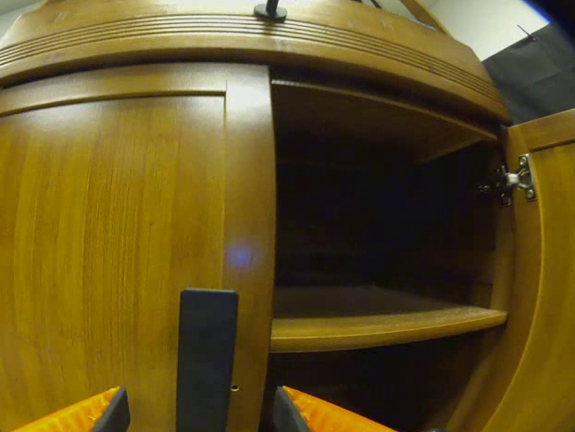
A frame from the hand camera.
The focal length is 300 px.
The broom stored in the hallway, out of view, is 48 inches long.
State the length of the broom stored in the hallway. The broom is 48 inches long.
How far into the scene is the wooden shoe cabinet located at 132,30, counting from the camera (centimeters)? Along the camera's viewing axis, the wooden shoe cabinet located at 132,30 is 17.9 cm out.
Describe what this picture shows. A wooden cabinet is seen up close with its left door closed and its right door open onto a dark interior with a shelf, while two orange gripper fingers show at the bottom edge.
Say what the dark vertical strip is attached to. The dark vertical strip is on the closed wooden door at the left.
